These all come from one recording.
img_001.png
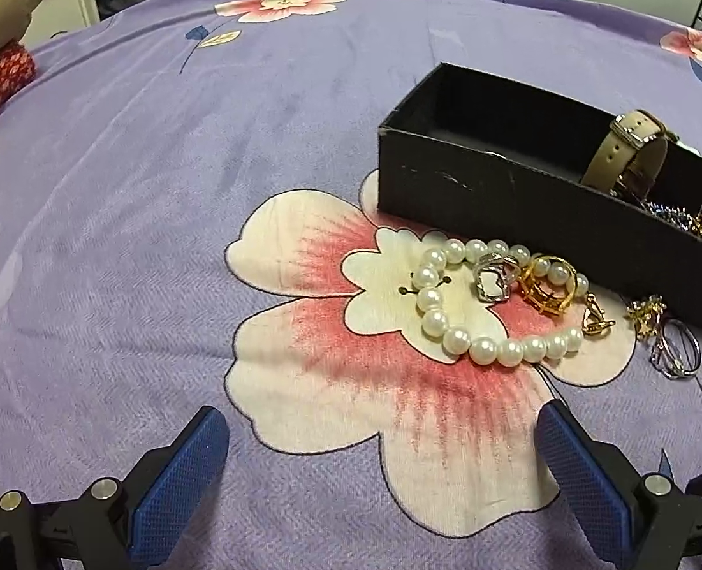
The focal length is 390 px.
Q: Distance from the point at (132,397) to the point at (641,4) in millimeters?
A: 1628 millimeters.
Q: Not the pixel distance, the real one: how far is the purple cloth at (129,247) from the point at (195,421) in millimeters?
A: 100 millimeters.
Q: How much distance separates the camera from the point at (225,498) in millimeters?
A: 101 millimeters.
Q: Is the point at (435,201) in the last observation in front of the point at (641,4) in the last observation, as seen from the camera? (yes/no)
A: Yes.
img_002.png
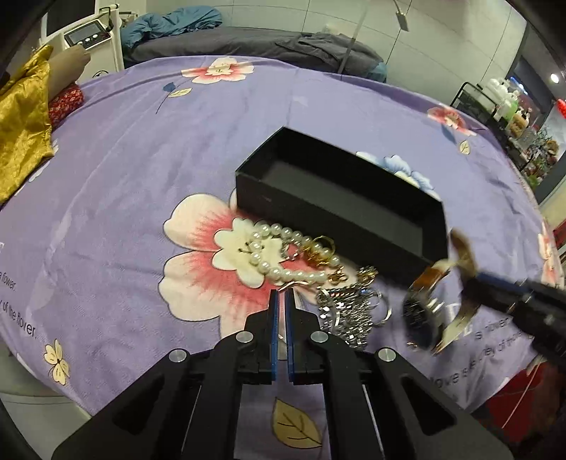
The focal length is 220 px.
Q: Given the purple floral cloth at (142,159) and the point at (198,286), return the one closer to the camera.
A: The point at (198,286).
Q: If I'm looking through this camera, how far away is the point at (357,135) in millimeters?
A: 300 millimeters.
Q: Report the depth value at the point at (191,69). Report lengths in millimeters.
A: 354 millimeters.
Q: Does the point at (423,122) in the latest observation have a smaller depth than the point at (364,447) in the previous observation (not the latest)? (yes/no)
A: No.
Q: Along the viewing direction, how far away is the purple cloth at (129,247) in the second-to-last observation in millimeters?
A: 159 millimeters.
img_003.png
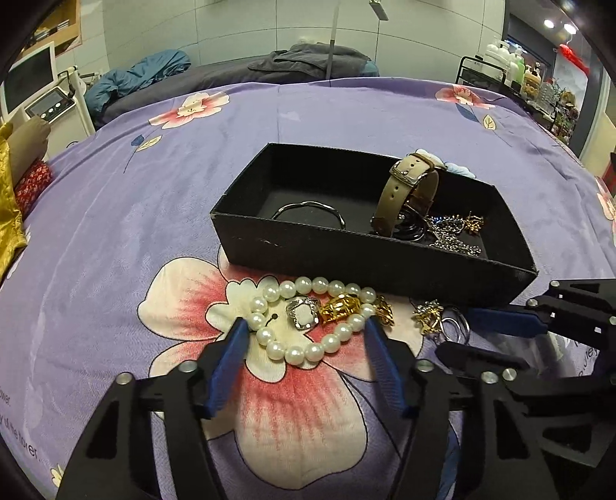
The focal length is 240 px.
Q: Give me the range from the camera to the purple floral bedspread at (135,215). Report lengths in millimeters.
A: 176 millimeters.
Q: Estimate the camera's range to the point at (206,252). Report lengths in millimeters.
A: 152 millimeters.
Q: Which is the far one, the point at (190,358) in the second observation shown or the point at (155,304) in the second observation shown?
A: The point at (155,304) in the second observation shown.
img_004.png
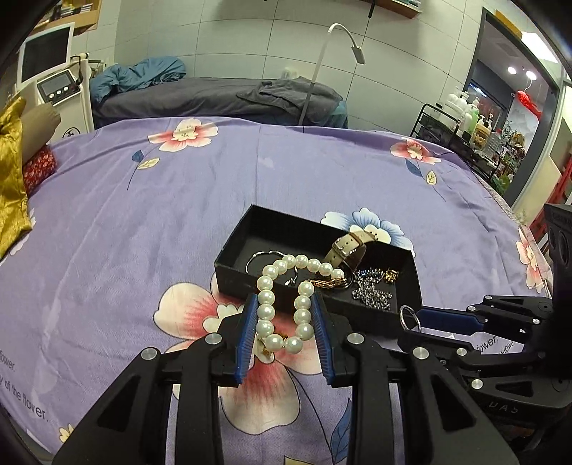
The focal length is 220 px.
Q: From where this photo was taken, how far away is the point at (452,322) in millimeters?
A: 122 millimeters.
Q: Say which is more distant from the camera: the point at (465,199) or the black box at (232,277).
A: The point at (465,199).
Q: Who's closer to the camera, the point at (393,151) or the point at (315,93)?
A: The point at (393,151).
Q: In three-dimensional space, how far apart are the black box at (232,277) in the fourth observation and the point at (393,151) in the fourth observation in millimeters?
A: 551 millimeters.
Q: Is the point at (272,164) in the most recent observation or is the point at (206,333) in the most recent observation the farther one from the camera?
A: The point at (272,164) in the most recent observation.
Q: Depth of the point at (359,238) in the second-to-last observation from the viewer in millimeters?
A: 107 millimeters.
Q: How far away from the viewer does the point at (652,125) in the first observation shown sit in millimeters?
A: 129 millimeters.
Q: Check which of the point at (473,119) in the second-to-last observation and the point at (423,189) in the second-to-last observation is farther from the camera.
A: The point at (473,119) in the second-to-last observation.
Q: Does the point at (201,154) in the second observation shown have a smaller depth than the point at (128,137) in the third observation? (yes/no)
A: Yes.
